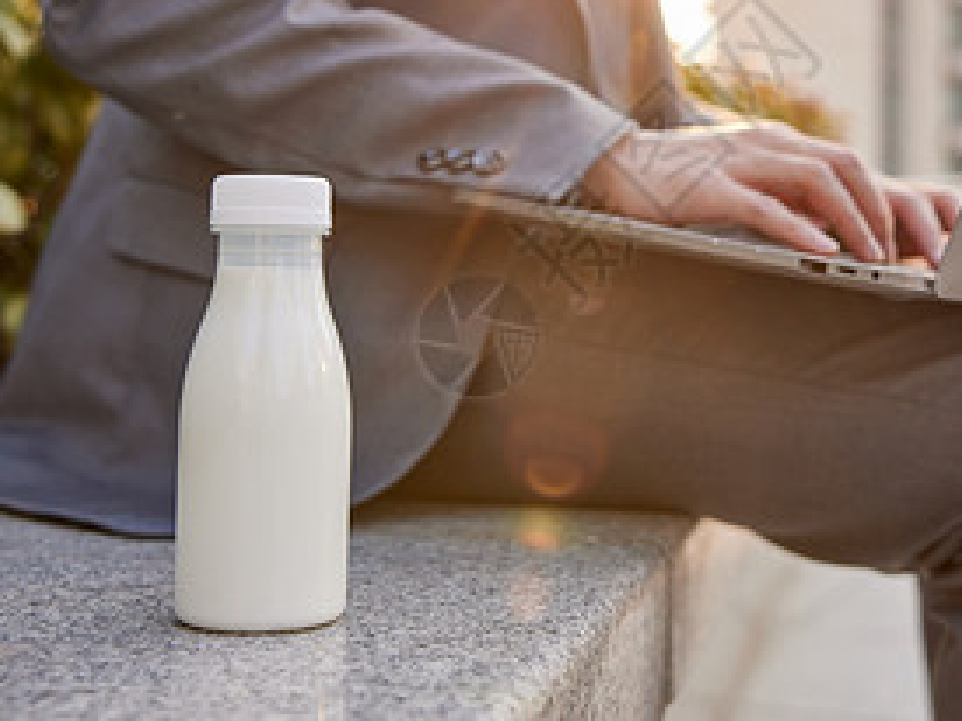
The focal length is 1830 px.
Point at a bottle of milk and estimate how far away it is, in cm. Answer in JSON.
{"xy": [264, 421], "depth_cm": 62.6}
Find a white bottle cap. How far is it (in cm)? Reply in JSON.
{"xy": [271, 201], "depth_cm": 62.8}
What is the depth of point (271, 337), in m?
0.63
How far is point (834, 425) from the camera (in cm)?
83.2
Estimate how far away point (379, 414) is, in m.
0.85
